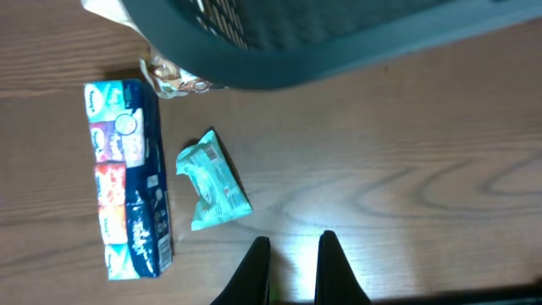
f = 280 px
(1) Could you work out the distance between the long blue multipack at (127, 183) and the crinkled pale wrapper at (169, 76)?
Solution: 6 inches
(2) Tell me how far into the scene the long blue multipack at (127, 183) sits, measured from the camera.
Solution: 14 inches
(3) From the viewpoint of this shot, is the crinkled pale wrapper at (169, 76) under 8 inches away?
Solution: No
